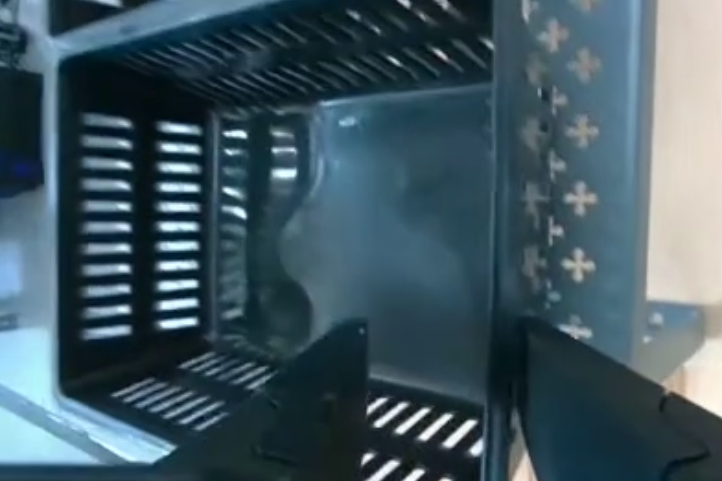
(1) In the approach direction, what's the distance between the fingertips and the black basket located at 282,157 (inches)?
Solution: 4.9 in
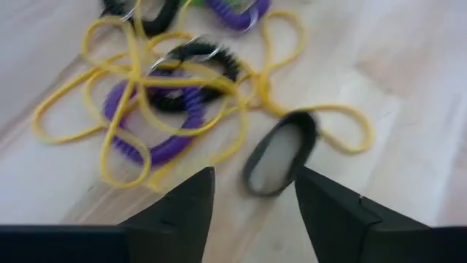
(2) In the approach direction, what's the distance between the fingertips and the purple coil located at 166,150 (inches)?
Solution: 0.7 in
